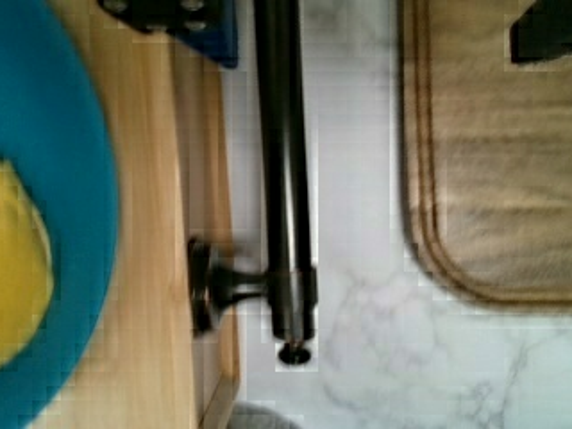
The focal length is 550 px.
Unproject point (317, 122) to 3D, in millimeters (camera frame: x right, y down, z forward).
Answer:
(19, -57, 341)

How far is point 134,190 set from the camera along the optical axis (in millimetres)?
218

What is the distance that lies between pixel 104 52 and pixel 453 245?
0.220 metres

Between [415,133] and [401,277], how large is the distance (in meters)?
0.090

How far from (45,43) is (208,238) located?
135 mm

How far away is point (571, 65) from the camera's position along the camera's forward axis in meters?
0.316

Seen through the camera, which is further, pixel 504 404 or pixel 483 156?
pixel 504 404

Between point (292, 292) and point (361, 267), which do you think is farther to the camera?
point (361, 267)

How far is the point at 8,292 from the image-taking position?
7.81 inches

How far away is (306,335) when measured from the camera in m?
0.265

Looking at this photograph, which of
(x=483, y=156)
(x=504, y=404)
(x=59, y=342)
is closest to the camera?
(x=59, y=342)

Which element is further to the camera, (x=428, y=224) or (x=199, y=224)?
(x=428, y=224)

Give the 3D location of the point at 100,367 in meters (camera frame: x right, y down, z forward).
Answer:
(-0.077, 0.063, 0.226)

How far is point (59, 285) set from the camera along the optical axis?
216 millimetres

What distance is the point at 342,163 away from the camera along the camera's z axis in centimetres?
34.3

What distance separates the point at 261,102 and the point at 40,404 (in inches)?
6.25

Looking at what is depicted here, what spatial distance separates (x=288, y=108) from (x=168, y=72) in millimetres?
62

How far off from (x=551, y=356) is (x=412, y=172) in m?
0.145

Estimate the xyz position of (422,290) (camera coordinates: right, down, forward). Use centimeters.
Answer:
(8.5, 4.7, 34.8)

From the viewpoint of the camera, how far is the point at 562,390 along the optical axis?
35.0 centimetres

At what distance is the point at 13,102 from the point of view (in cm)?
21.2

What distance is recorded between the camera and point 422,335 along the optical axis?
0.351 meters

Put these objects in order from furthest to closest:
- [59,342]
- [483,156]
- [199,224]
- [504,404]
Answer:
[504,404] > [483,156] > [199,224] > [59,342]
